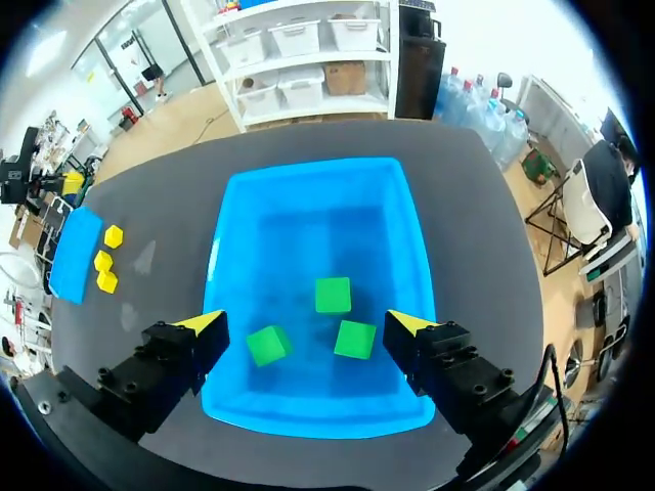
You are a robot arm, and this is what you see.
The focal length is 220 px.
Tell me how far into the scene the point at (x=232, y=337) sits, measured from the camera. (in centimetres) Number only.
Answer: 17.6
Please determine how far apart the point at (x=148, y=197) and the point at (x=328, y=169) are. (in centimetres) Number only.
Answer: 37.3
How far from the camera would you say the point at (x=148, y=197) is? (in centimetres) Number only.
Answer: 33.5
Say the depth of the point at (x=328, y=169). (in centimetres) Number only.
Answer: 19.2
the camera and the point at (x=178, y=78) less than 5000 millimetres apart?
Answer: yes
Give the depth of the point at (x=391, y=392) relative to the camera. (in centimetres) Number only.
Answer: 15.4
